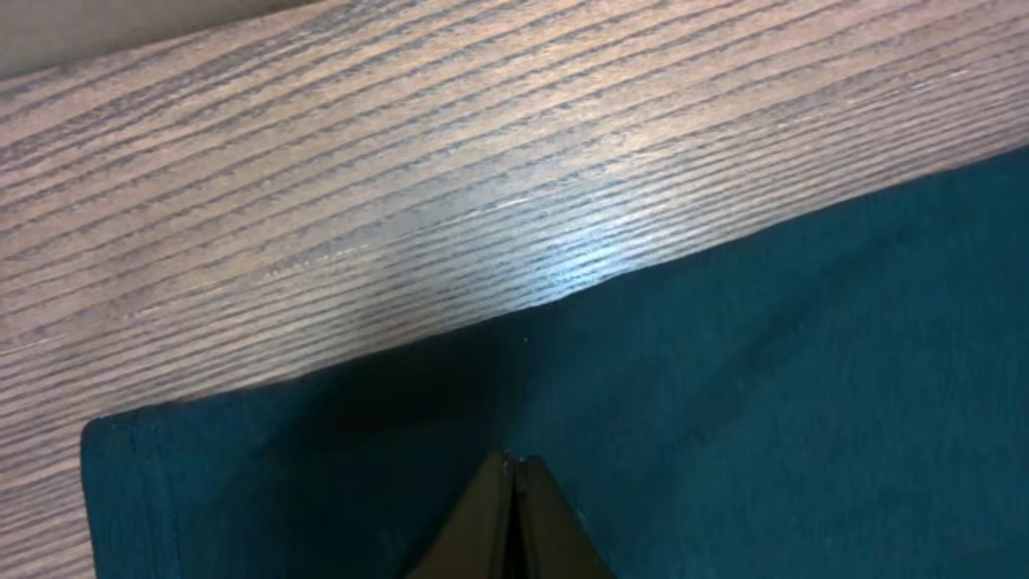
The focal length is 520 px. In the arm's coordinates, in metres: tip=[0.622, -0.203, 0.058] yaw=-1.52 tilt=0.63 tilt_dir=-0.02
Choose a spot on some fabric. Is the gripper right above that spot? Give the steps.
Fabric: pixel (762, 396)
Where the gripper would land: (503, 439)
Gap right in the picture ~ 0.078 m
Gap up in the picture ~ 0.012 m
Picture right, in the arm's axes = (cos(yaw), sin(yaw)) = (cos(-1.52), sin(-1.52)) = (0.051, -0.999)
Picture up, in the arm's axes = (-sin(yaw), cos(yaw)) = (0.999, 0.051)
Move = gap right * picture right + gap up * picture up = 0.078 * (0.051, -0.999) + 0.012 * (0.999, 0.051) = (0.016, -0.077) m
Goal = tip + move = (0.622, -0.203) + (0.016, -0.077) = (0.638, -0.280) m
Distance to move = sqrt(0.016**2 + (-0.077)**2) = 0.079 m
Lined up (within 0.02 m)? 0.079 >= 0.02, so no
